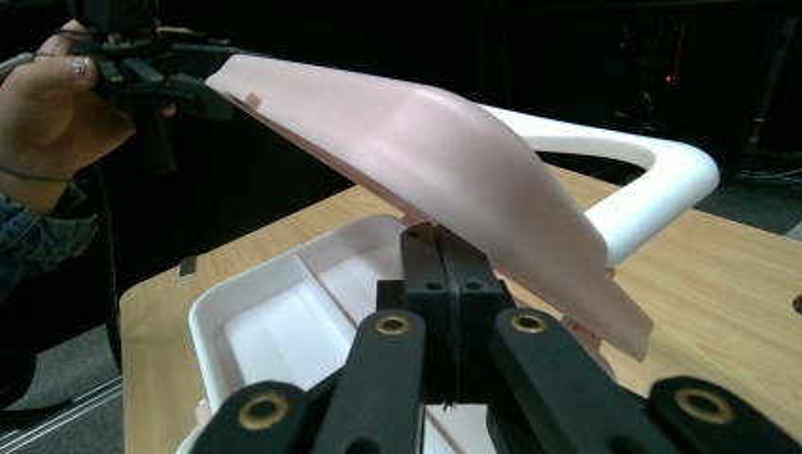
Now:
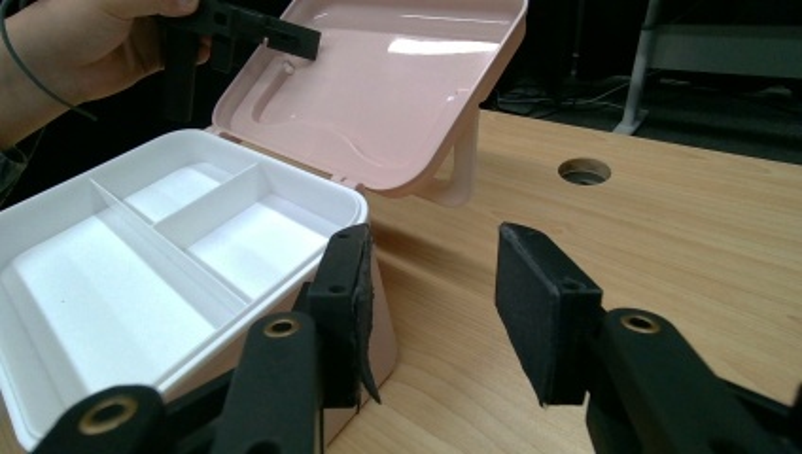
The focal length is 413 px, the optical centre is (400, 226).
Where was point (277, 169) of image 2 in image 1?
hidden
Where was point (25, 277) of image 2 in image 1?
[232, 342]
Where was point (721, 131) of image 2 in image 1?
out of view
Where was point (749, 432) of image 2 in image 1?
on the gripper
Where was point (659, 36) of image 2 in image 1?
out of view
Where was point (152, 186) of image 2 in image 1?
[342, 264]
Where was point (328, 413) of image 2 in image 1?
out of view
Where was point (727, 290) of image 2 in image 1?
out of view
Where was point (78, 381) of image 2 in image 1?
out of view
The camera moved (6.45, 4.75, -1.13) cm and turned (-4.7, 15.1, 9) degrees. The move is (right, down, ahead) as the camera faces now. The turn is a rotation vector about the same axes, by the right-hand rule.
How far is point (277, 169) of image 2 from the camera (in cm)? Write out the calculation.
Same point in image 1: hidden, so can't triangulate
Estimated depth ≈ 25.4 cm
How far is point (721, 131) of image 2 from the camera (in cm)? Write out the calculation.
Same point in image 1: out of view, so can't triangulate
Estimated depth ≈ 149.9 cm
